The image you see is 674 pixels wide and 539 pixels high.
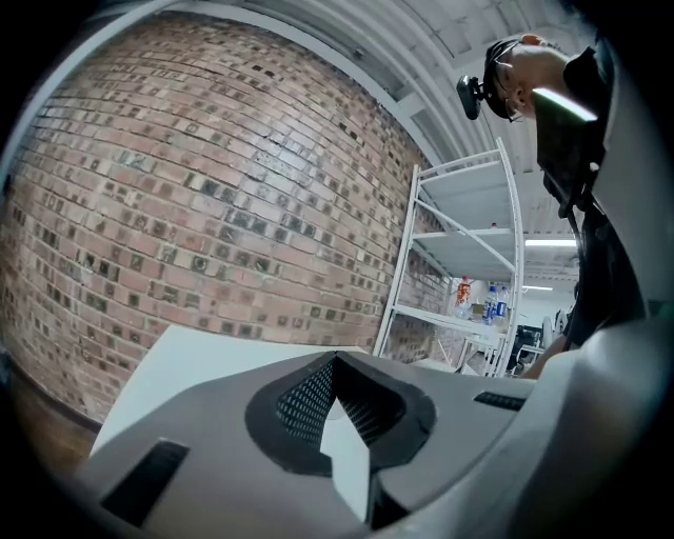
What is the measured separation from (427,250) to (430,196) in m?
0.42

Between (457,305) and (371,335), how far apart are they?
484 mm

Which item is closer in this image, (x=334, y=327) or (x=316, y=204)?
(x=316, y=204)

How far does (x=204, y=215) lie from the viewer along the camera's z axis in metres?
0.41

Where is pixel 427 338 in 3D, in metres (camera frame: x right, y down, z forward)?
(0.847, 0.681, 1.320)

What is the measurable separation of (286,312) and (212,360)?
30.8 centimetres

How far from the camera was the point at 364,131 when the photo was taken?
2.503 feet

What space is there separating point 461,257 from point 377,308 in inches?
26.73

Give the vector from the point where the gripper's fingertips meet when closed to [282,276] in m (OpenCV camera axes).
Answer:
(-0.212, -0.019, 0.459)

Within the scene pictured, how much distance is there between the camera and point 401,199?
94.8cm

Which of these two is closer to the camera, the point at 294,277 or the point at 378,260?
the point at 294,277

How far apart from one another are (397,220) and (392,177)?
0.919 ft

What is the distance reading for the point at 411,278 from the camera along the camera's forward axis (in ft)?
3.43

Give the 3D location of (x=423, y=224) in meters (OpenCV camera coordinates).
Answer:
(0.678, -0.334, 1.143)

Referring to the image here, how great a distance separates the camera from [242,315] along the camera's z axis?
49.3 centimetres

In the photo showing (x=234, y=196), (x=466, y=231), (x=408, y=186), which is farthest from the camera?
(x=408, y=186)

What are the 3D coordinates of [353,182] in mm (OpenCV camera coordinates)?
(76, -418, 730)

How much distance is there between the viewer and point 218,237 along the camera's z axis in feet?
1.45

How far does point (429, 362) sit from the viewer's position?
1.32 m

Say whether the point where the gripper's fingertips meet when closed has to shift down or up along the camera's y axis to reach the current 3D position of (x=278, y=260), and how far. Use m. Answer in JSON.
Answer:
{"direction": "up", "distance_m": 0.077}

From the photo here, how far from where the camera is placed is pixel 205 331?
16.57 inches

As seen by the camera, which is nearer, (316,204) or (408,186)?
(316,204)

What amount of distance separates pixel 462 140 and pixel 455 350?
280.9 cm

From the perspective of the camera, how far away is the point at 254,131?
18.18 inches

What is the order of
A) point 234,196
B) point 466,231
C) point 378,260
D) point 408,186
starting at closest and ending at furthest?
point 234,196 → point 466,231 → point 378,260 → point 408,186

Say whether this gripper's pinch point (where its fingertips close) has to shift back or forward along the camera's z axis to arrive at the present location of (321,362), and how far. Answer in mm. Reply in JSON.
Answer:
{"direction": "back", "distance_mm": 23}

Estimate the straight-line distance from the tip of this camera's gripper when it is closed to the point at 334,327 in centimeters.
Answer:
64.2
